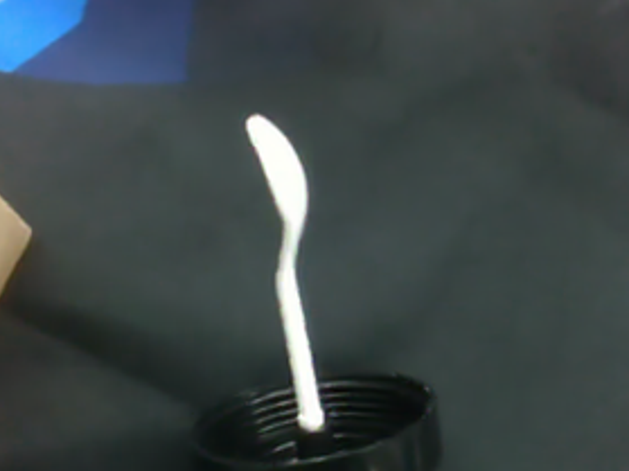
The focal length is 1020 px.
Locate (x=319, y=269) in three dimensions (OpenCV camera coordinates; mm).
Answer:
(1, 10, 307)

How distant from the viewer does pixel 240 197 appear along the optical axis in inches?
12.21

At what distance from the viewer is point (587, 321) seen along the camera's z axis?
0.31 m

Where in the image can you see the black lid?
(319, 442)

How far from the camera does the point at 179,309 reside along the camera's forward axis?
0.989 ft

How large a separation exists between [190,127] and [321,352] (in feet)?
0.26

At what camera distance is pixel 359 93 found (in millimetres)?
320

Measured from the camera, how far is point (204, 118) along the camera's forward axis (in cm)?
31.5

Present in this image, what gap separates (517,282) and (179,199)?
10.6cm

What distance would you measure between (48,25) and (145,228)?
0.07 m

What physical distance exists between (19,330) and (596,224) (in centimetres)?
17.7

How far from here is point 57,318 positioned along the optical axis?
299 mm

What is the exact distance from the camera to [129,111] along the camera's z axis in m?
0.31

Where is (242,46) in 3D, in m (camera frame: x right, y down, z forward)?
(-0.022, -0.058, 0.321)

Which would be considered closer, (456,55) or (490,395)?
(490,395)

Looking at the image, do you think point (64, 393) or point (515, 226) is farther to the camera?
point (515, 226)

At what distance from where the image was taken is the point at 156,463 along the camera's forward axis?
291 mm

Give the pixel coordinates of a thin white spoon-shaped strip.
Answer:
(289, 253)
